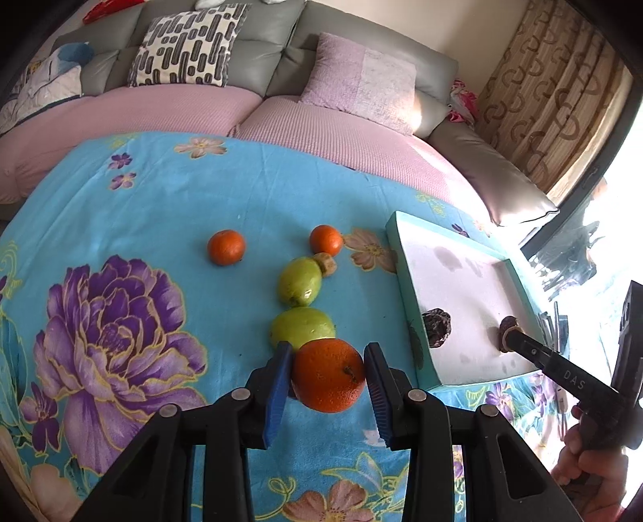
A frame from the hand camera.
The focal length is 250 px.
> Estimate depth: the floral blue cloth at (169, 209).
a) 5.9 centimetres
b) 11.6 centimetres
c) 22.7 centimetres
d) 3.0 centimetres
c)
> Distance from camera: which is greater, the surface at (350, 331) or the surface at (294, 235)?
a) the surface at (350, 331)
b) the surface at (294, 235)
b)
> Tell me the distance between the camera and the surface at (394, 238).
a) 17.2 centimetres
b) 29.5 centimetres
b)
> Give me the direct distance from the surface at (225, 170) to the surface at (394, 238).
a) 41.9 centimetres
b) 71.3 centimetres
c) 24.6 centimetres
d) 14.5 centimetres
c)
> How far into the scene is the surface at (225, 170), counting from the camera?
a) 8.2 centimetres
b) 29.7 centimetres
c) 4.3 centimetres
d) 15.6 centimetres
b)
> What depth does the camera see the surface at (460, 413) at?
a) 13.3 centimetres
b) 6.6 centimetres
b)
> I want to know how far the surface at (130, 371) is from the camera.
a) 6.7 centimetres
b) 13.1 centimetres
b)
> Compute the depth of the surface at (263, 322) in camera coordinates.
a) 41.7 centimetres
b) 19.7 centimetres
b)
